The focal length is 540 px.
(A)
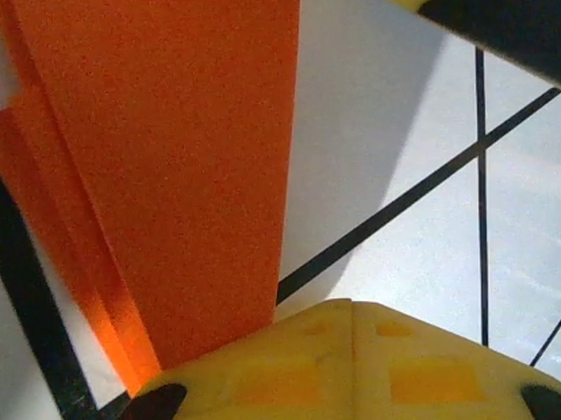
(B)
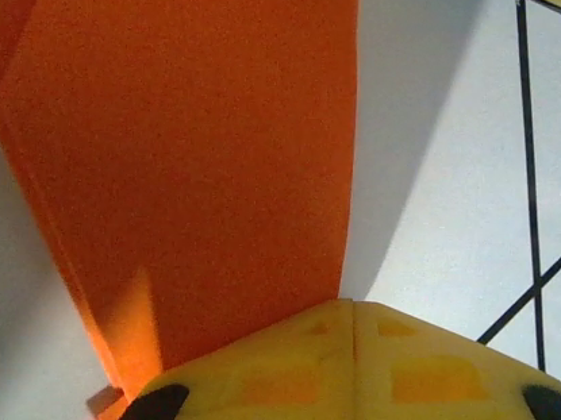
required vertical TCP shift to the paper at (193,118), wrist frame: Up 44 millimetres.
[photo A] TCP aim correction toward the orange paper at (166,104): Left 23 millimetres and up 46 millimetres.
